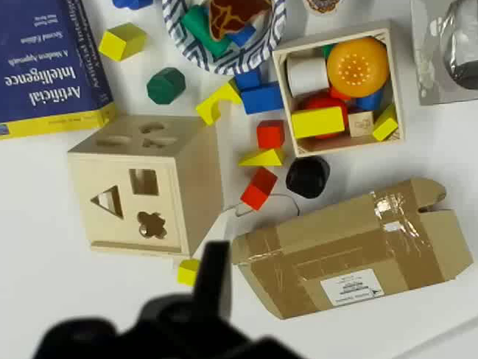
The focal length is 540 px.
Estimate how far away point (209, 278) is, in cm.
13.2
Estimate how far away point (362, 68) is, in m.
0.61
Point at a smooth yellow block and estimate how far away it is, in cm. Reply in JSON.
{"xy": [387, 123], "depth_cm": 63.2}
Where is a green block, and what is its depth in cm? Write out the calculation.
Location: (168, 82)
Endpoints: (152, 100), (180, 71)
Size in pixels = √((180 - 152)² + (100 - 71)²) = 40 px
Physical size ≈ 5.4 cm
Distance from the camera = focal length · physical size / size in pixels = 540 · 5.4 / 40 = 72.9 cm
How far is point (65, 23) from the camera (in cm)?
68.1
